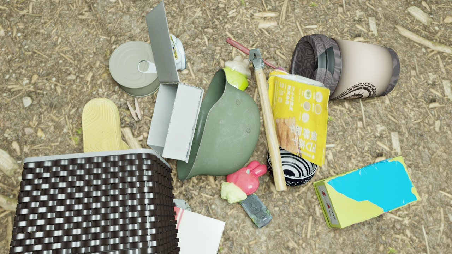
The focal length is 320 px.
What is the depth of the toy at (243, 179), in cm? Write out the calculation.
Edge pixels: (220, 196), (267, 169)
Physical size ≈ 12.9 cm
Size in the image = sqrt((267 - 220)^2 + (196 - 169)^2) = 54 px
Depth = focal length * physical size / size in the image = 320 * 12.9 / 54 = 76.4 cm
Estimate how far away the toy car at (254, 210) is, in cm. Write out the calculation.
Edge pixels: (247, 196), (268, 224)
Physical size ≈ 8.5 cm
Size in the image = sqrt((268 - 247)^2 + (224 - 196)^2) = 35 px
Depth = focal length * physical size / size in the image = 320 * 8.5 / 35 = 77.7 cm
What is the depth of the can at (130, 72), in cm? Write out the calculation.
Edge pixels: (135, 40), (135, 96)
Physical size ≈ 14.4 cm
Size in the image = 96 - 40 = 56 px
Depth = focal length * physical size / size in the image = 320 * 14.4 / 56 = 82.3 cm
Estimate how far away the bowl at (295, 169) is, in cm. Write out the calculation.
Edge pixels: (266, 154), (312, 176)
Physical size ≈ 12.6 cm
Size in the image = sqrt((312 - 266)^2 + (176 - 154)^2) = 51 px
Depth = focal length * physical size / size in the image = 320 * 12.6 / 51 = 79.1 cm
